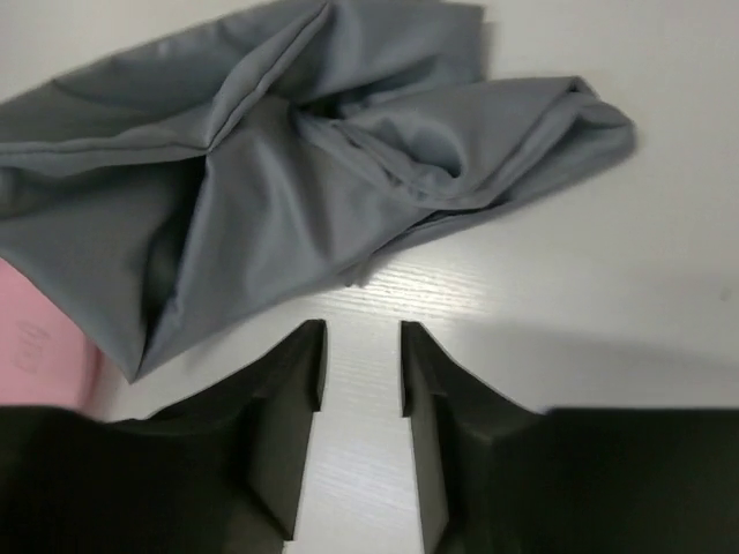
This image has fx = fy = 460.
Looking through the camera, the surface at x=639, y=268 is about 27.4 cm away.
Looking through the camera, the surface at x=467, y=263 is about 30.3 cm away.
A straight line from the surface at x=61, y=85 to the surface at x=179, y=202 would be 9.1 cm long.
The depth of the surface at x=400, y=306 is 31.6 cm.
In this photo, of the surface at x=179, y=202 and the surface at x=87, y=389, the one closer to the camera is the surface at x=179, y=202.
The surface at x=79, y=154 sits 23.9 cm from the camera.
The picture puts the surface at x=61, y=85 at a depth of 25.8 cm.
